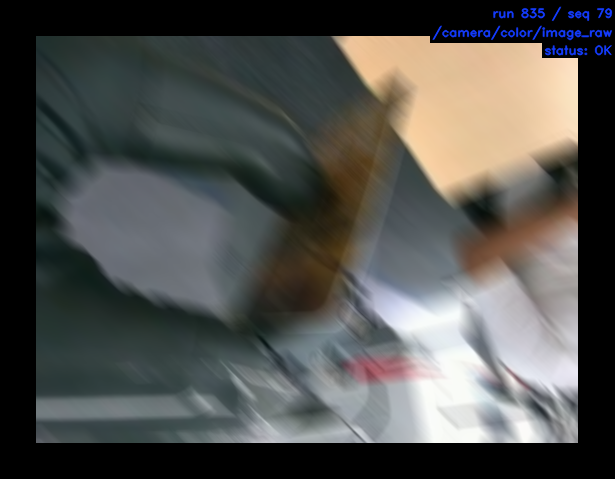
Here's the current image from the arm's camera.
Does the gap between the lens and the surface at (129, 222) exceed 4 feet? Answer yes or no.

Yes

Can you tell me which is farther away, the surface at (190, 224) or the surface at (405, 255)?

The surface at (405, 255)

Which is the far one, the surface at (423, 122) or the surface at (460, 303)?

The surface at (460, 303)

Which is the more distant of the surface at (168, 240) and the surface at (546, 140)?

The surface at (168, 240)

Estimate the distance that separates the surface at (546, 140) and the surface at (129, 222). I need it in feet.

6.3 feet

